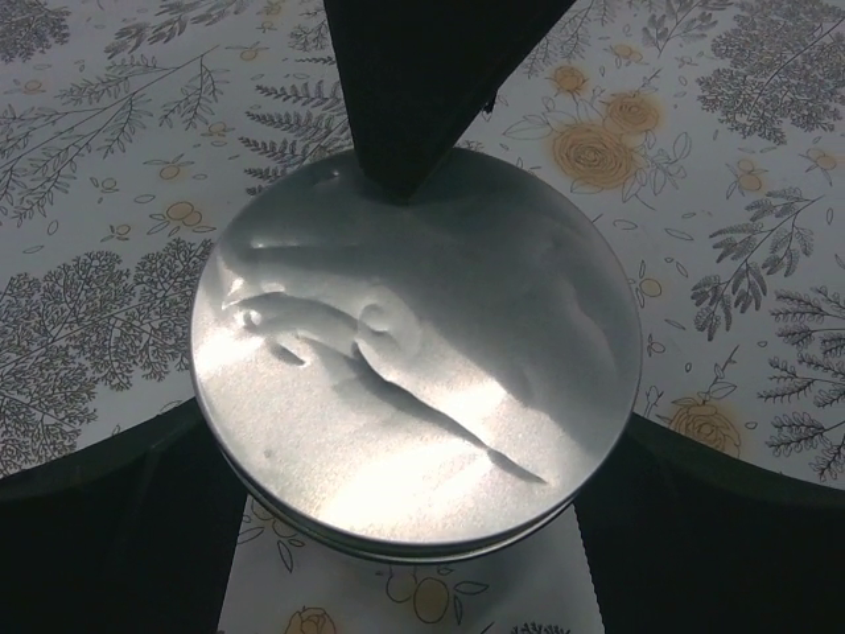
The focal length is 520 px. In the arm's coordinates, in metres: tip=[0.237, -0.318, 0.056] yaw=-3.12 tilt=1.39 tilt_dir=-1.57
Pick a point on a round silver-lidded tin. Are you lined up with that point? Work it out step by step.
Round silver-lidded tin: pixel (417, 369)
Spot straight below the gripper: (407, 384)
Offset right in the picture: about -0.002 m
Offset up in the picture: about -0.021 m (as if seen from straight overhead; perspective puts the point's pixel above the landing spot)
Picture right, in the arm's axes = (cos(yaw), sin(yaw)) = (cos(-3.12), sin(-3.12)) = (-1.000, -0.022)
Picture up, in the arm's axes = (-sin(yaw), cos(yaw)) = (0.022, -1.000)
Move = offset right * picture right + offset up * picture up = -0.002 * (-1.000, -0.022) + (-0.021) * (0.022, -1.000) = (0.002, 0.021) m
Goal = tip + move = (0.237, -0.318) + (0.002, 0.021) = (0.239, -0.297) m
Distance to move = sqrt(0.002^2 + 0.021^2) = 0.021 m
Lined up (within 0.02 m)? 0.021 >= 0.02, so no
